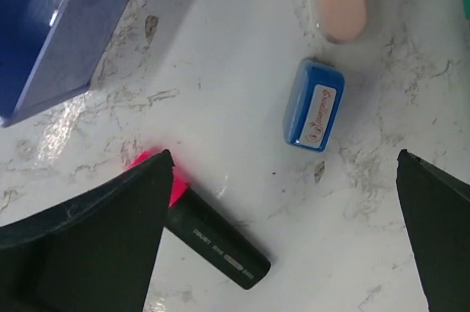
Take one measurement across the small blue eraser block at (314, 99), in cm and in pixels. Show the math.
Real size ≈ 4.1 cm
Edges: (300, 146), (325, 65)
Size in the image = √((325 − 300)² + (146 − 65)²) = 85 px
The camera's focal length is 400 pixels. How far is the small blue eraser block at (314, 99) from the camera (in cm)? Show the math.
Depth = focal length × real size / size in the image = 400 × 4.1 / 85 = 19.3 cm
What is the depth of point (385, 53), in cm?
22.8
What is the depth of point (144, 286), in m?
0.119
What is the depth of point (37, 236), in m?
0.075
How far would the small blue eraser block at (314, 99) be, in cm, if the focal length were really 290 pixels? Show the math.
Depth = focal length × real size / size in the image = 290 × 4.1 / 85 = 14.0 cm
